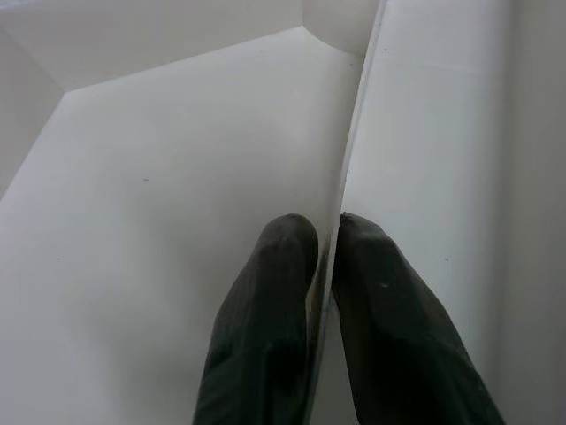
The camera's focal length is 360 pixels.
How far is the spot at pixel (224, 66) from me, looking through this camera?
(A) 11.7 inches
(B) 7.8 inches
B
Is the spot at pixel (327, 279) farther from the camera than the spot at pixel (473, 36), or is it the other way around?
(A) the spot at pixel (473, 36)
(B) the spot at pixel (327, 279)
A
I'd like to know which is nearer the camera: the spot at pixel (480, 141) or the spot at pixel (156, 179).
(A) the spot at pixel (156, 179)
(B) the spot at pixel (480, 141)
B
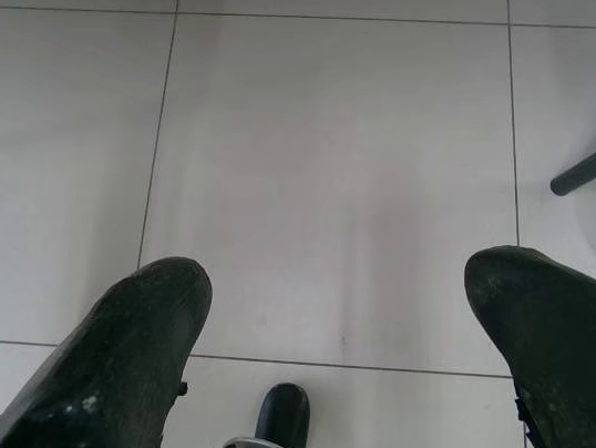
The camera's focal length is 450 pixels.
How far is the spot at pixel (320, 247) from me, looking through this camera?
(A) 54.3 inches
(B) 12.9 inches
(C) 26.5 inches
C
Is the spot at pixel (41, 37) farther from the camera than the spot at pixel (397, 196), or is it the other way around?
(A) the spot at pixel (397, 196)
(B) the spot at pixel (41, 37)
B
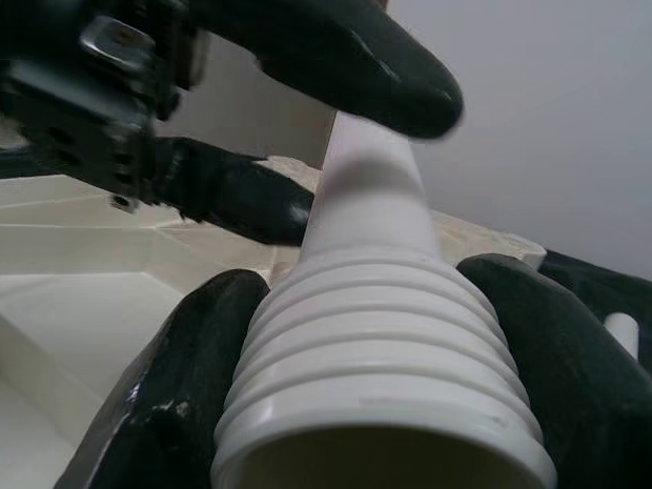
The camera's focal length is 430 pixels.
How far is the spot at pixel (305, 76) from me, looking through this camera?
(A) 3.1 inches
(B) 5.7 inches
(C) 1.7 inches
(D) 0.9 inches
A
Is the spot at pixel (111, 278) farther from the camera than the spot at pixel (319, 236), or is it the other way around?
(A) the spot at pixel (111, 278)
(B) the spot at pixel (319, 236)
A
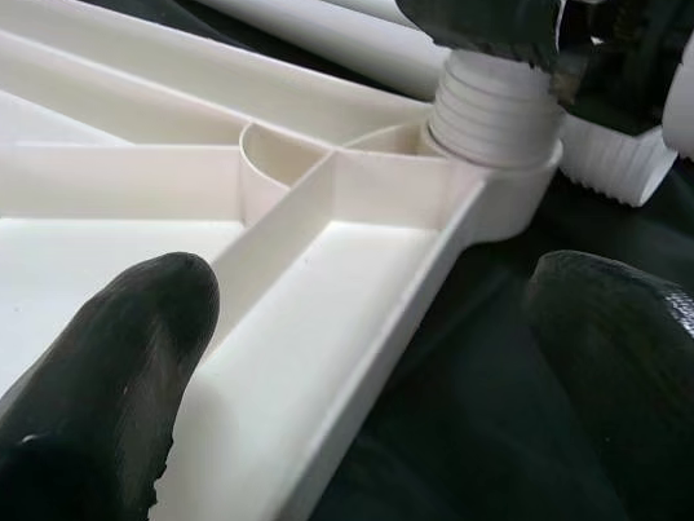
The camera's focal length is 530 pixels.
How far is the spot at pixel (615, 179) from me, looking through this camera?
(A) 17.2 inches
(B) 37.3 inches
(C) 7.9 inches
C
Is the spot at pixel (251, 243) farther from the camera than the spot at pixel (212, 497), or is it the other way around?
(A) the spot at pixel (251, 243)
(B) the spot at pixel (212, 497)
A
